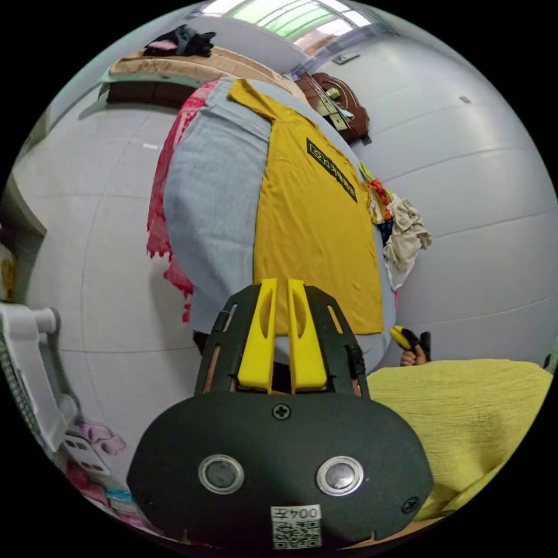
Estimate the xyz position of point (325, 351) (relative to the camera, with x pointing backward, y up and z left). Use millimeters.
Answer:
(-72, -32, -21)

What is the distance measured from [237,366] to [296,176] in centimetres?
37.7

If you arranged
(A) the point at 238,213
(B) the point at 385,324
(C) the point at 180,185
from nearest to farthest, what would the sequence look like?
1. (C) the point at 180,185
2. (A) the point at 238,213
3. (B) the point at 385,324

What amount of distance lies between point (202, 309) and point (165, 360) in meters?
0.76

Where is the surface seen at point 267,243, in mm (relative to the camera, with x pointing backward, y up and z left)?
(-233, 60, 20)

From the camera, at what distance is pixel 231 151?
21.4 centimetres

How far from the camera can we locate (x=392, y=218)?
0.74m

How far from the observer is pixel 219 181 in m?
0.20

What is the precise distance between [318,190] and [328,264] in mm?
198

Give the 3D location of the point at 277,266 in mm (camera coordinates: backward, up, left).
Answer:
(-241, 27, 6)

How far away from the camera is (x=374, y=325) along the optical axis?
487 millimetres

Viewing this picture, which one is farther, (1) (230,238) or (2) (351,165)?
(2) (351,165)

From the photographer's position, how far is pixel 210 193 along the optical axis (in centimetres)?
18.5

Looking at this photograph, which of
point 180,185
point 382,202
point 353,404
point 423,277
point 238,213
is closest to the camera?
point 353,404

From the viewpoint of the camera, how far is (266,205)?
242mm

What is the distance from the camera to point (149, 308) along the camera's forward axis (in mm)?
694

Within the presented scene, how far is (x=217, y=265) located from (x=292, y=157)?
328 mm

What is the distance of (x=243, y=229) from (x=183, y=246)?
0.08 metres

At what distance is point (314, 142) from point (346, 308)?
1.836ft

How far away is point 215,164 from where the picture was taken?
0.19m

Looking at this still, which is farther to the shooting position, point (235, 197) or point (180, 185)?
point (235, 197)

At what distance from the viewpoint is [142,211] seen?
2.272 ft

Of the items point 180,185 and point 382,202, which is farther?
point 382,202
